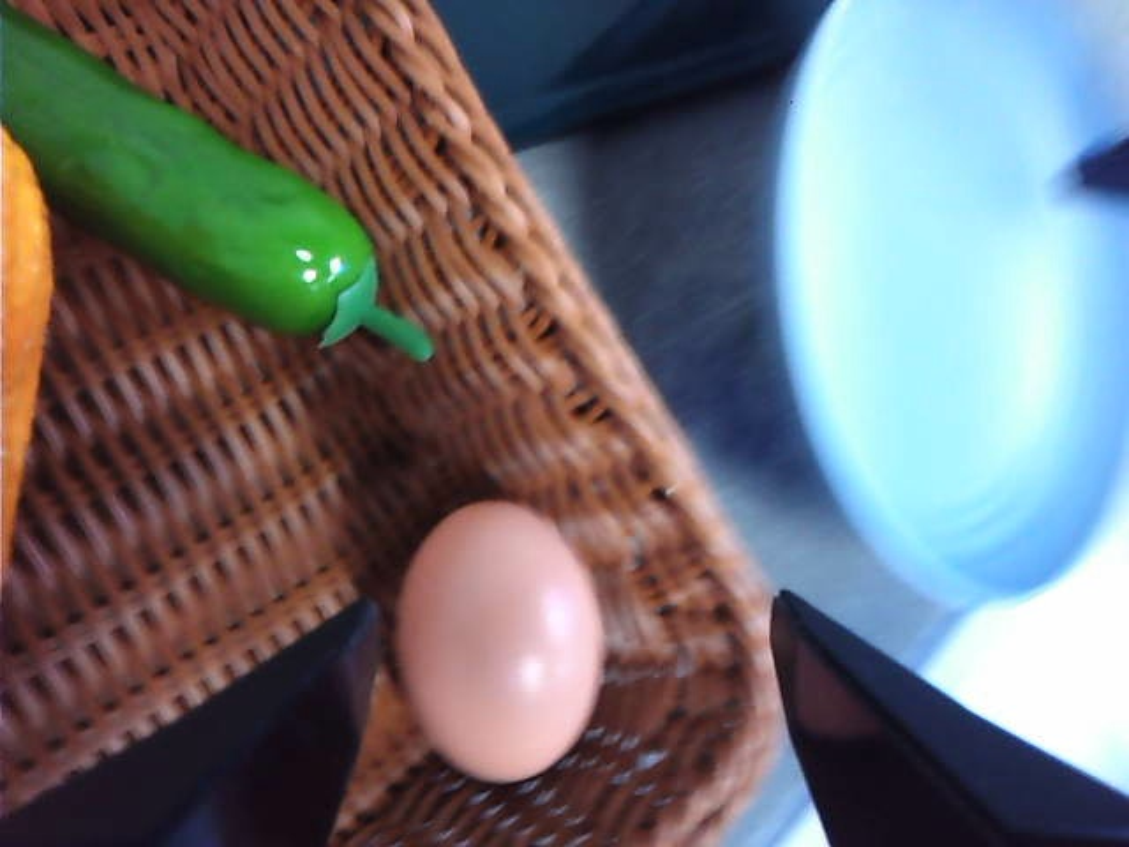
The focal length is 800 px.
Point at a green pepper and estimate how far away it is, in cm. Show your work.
Position in the image: (179, 187)
Endpoints: (159, 273), (235, 145)
Span in the image = √((235 - 159)² + (273 - 145)²) = 149 px
True span ≈ 3.0 cm
Distance from the camera = focal length × true span / span in the image = 800 × 3.0 / 149 = 16.1 cm
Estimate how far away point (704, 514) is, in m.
0.177
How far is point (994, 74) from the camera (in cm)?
30.6
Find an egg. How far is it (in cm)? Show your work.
Position in the image: (498, 639)
Endpoints: (499, 502), (499, 782)
Span in the image = 782 - 502 = 280 px
True span ≈ 5.8 cm
Distance from the camera = focal length × true span / span in the image = 800 × 5.8 / 280 = 16.6 cm
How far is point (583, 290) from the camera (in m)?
0.174
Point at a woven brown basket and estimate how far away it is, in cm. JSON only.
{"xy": [531, 336], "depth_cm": 17.6}
